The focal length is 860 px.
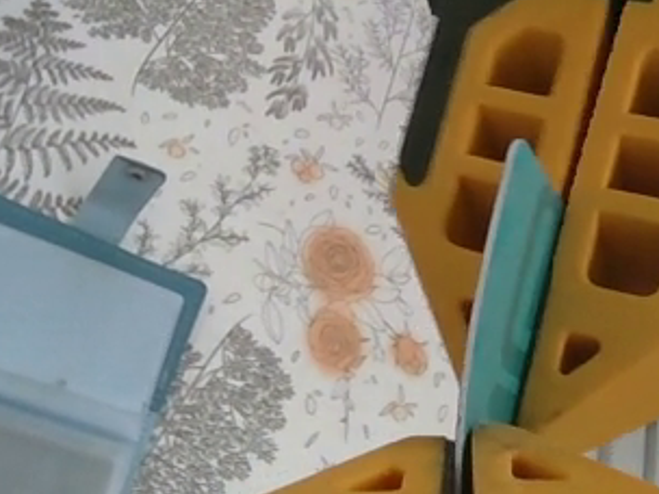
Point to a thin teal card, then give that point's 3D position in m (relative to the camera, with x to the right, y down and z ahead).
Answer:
(504, 276), at (0.020, 0.003, 0.099)

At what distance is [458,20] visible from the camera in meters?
0.12

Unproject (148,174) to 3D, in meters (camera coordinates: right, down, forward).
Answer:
(-0.070, -0.029, 0.347)

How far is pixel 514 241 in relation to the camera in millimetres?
101

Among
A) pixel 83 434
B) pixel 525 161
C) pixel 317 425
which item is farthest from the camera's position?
pixel 317 425

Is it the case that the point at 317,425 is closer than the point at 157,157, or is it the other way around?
the point at 317,425

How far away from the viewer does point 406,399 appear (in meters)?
0.40

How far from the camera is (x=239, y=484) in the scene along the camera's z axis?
35.0 cm

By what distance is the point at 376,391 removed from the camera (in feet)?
1.30

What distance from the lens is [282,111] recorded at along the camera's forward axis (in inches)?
17.71

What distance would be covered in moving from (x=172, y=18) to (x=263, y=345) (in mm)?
181

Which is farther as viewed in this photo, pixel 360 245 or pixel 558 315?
pixel 360 245

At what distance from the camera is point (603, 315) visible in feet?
0.35

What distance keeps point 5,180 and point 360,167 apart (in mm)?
174

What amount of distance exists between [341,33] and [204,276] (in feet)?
0.62

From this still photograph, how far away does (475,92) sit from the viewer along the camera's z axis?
0.12 metres

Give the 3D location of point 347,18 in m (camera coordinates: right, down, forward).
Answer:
(0.011, -0.138, 0.507)
